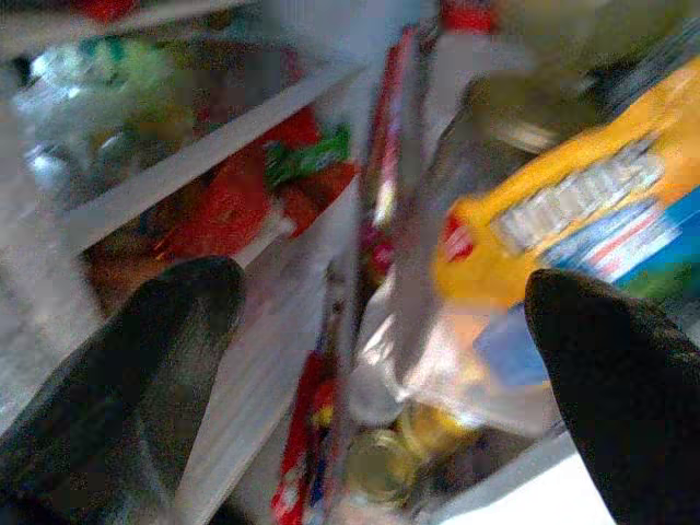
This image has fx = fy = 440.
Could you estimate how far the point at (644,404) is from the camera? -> about 6.7 centimeters
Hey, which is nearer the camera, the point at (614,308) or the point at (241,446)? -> the point at (614,308)
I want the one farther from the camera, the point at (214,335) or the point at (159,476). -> the point at (214,335)
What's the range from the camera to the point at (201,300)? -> about 7.8 centimeters
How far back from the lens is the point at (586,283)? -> about 8.7 centimeters
